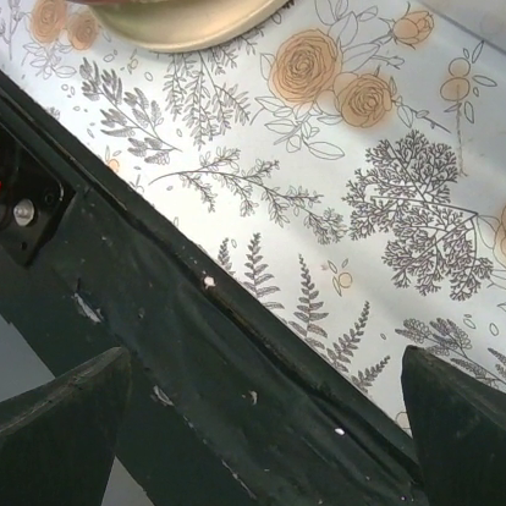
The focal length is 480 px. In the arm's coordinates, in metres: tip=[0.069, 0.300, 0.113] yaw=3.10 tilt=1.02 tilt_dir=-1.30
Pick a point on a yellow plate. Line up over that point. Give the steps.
Yellow plate: pixel (174, 25)
Going straight down, the gripper lands at: (359, 350)
Offset right in the picture ≈ -0.101 m
Offset up in the picture ≈ 0.187 m
Picture right, in the arm's axes = (cos(yaw), sin(yaw)) = (cos(3.10), sin(3.10)) = (-0.999, 0.042)
Picture up, in the arm's axes = (-sin(yaw), cos(yaw)) = (-0.042, -0.999)
Move = offset right × picture right + offset up × picture up = -0.101 × (-0.999, 0.042) + 0.187 × (-0.042, -0.999) = (0.093, -0.191) m
Target = tip + move = (0.069, 0.300) + (0.093, -0.191) = (0.162, 0.109) m
Length of the move = √(0.093² + (-0.191)²) = 0.212 m
Lined up to begin with (within 0.02 m)? 0.212 ≥ 0.02, so no
